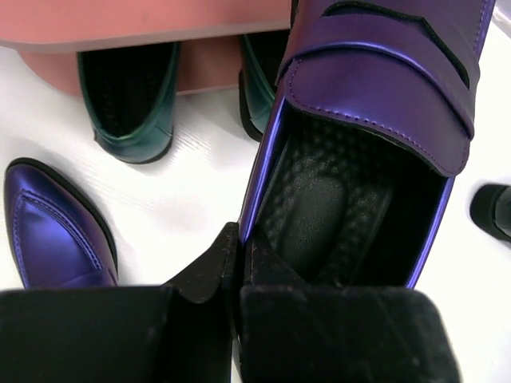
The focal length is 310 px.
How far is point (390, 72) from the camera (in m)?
0.10
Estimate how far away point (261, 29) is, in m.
0.21
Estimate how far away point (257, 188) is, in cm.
11.6
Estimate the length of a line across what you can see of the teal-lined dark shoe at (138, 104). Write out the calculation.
True span ≈ 6.9 cm
Opposite edges: (87, 110), (173, 101)
Span in the image = √((173 − 87)² + (110 − 101)²) = 86 px
